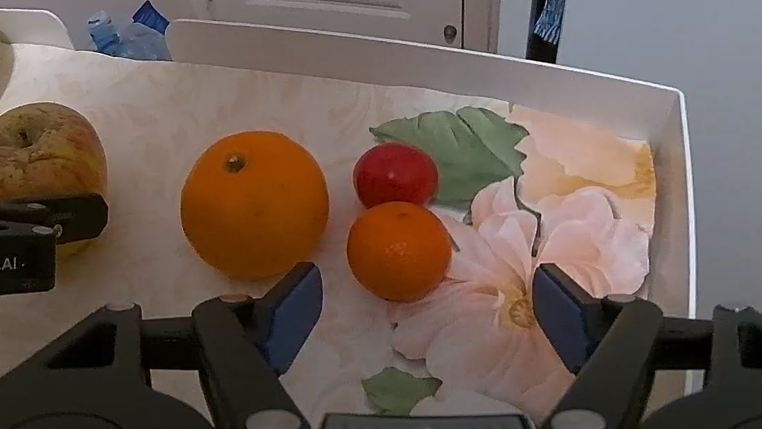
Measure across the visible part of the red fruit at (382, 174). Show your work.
Physical size ~ 3.4 cm
Edge pixels: (352, 176), (437, 172)
Size in pixels = sqrt((437 - 352)**2 + (176 - 172)**2) = 85 px
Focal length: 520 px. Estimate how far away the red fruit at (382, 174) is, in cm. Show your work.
Distance = focal length * physical size / size in pixels = 520 * 3.4 / 85 = 20.8 cm
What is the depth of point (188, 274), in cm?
19.9
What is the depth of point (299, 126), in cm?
25.2
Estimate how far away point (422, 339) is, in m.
0.18
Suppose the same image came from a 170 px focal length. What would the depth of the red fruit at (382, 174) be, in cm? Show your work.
Distance = focal length * physical size / size in pixels = 170 * 3.4 / 85 = 6.8 cm
